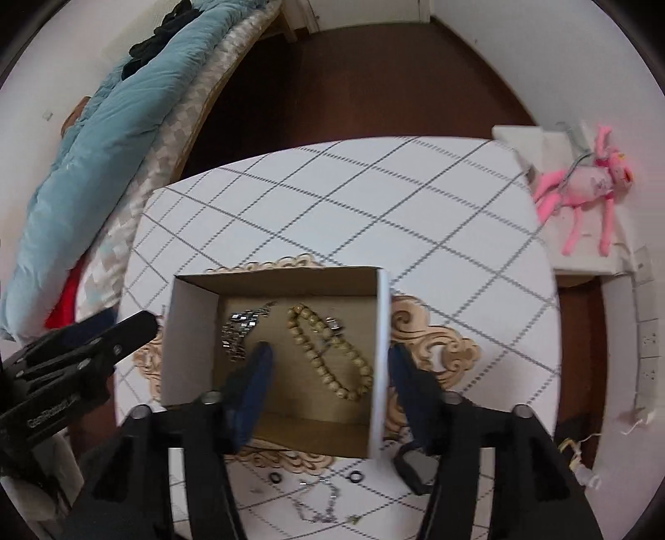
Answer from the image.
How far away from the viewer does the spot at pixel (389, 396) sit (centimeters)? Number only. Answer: 19.4
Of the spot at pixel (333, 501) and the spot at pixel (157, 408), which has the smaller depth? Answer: spot at pixel (333, 501)
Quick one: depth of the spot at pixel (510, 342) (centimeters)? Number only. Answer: 17.9
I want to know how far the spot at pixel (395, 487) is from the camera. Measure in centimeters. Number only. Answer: 16.9
